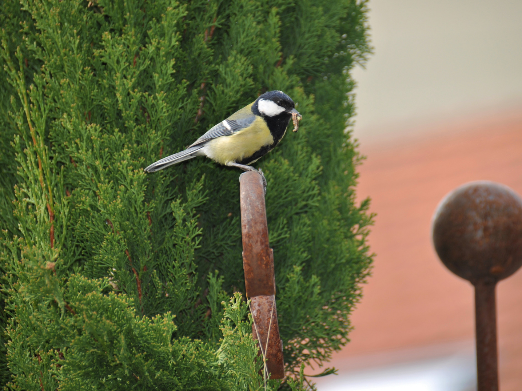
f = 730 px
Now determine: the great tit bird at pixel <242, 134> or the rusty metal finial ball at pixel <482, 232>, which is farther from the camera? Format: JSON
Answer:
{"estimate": "great tit bird"}
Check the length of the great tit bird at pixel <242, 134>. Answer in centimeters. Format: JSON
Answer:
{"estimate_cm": 14.3}
